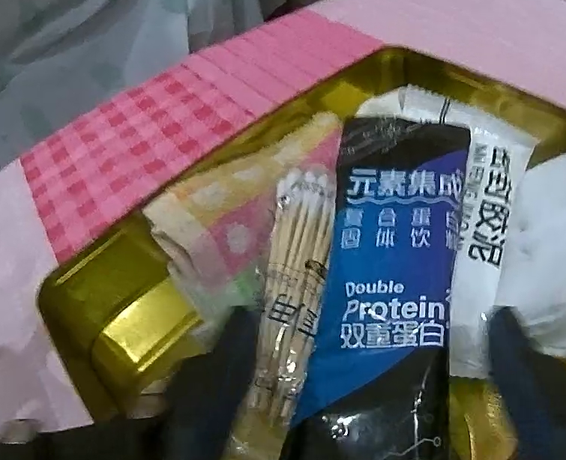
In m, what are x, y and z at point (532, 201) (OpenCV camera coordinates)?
(0.091, -0.010, 0.152)

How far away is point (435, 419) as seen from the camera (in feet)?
0.328

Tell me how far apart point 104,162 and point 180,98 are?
0.079 metres

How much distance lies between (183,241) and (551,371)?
0.419ft

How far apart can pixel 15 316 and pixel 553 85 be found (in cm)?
38.1

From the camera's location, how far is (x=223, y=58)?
1.207 feet

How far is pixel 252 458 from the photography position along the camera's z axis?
4.99 inches

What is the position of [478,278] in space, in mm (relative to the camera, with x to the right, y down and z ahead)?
(58, 15, 130)

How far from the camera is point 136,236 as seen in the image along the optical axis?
7.80 inches

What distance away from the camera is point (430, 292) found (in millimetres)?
120

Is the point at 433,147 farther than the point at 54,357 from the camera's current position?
No

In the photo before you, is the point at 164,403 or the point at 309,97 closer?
the point at 164,403

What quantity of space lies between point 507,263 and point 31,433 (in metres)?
0.154

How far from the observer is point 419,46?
33.5cm

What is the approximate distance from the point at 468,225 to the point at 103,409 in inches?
5.71

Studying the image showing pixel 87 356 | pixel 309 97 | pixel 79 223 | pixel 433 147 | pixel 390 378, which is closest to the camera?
pixel 390 378

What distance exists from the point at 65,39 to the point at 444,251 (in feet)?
2.442

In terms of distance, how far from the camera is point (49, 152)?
1.077 ft

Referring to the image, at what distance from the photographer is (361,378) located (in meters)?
0.113

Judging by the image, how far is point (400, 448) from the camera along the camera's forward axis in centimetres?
9.8

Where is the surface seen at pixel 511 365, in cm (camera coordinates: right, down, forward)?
(4.6, 2.9, 8.5)

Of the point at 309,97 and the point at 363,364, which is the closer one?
the point at 363,364

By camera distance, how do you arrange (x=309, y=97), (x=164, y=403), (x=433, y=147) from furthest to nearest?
1. (x=309, y=97)
2. (x=433, y=147)
3. (x=164, y=403)
